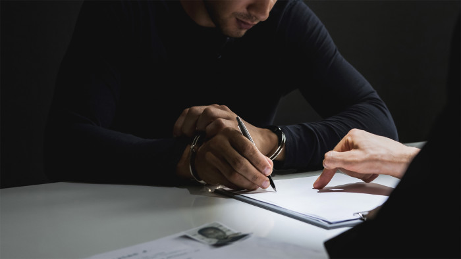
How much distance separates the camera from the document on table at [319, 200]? ~1.070m
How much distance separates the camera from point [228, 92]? ~1.740m
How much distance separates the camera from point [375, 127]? ~1.471m
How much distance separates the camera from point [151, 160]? ~1.262m
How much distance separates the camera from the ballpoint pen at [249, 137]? ~1.200m
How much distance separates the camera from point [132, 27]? ~1.605m
